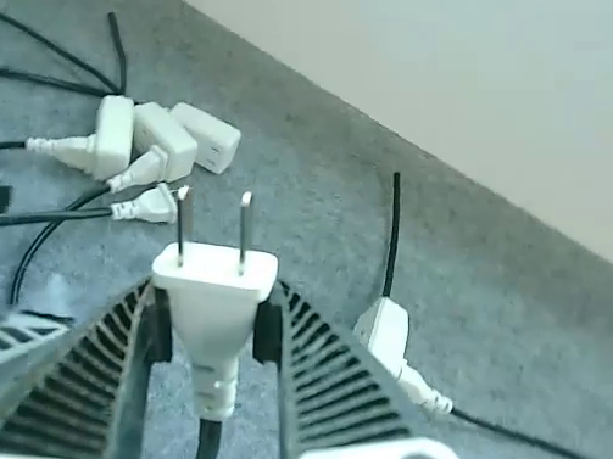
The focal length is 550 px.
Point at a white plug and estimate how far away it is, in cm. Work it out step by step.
Position in the image: (156, 127)
Edge pixels: (134, 110), (191, 172)
Span in the image = √((191 - 134)² + (172 - 110)²) = 84 px
Actual span ≈ 5.2 cm
Distance = focal length × actual span / span in the image = 550 × 5.2 / 84 = 34.0 cm
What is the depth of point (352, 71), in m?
0.471
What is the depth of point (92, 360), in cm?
9.5
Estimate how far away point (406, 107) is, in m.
0.466
